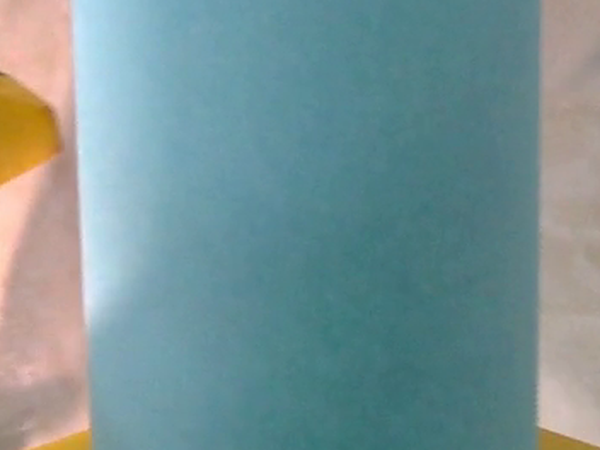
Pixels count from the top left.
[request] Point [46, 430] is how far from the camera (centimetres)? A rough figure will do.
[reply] About 38 cm from the camera.
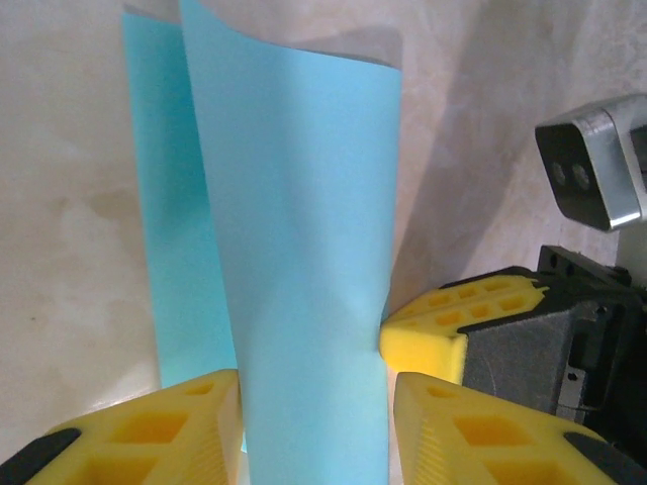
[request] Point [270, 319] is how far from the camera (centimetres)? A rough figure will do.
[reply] About 13 cm from the camera.
